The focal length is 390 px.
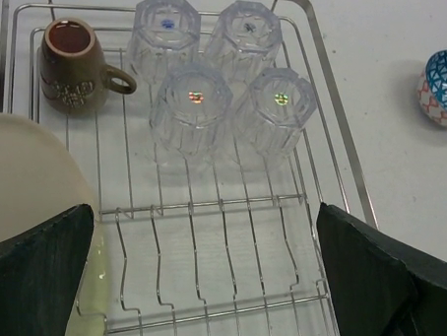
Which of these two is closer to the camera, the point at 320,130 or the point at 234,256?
the point at 234,256

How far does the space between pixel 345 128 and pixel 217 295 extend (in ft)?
0.896

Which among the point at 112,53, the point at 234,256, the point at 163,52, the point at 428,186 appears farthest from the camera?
the point at 428,186

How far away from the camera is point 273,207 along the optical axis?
442 millimetres

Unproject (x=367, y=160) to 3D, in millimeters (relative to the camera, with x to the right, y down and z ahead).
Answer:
(188, -9, 500)

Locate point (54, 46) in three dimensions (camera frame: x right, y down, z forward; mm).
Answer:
(-145, -104, 326)

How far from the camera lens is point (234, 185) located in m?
0.439

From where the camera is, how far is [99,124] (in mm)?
426

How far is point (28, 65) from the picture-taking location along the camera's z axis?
1.414 feet

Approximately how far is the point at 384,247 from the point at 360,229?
1.5 centimetres

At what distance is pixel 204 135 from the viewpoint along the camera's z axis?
1.120 feet

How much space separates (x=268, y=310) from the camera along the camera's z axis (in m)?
0.398

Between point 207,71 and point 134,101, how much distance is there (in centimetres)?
13.1

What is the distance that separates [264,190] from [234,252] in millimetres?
82

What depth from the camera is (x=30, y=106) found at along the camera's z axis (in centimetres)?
41.2

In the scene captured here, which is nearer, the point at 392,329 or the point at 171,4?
the point at 392,329

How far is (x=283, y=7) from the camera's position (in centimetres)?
56.2

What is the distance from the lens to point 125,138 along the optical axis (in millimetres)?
426

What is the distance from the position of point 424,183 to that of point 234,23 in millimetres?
331

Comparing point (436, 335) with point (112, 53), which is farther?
point (112, 53)

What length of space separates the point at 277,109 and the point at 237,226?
139 mm

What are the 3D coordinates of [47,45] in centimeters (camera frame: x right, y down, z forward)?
(-15.0, -10.4, 32.4)

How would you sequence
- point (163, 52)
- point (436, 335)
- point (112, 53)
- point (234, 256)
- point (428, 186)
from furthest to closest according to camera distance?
point (428, 186) → point (112, 53) → point (234, 256) → point (163, 52) → point (436, 335)
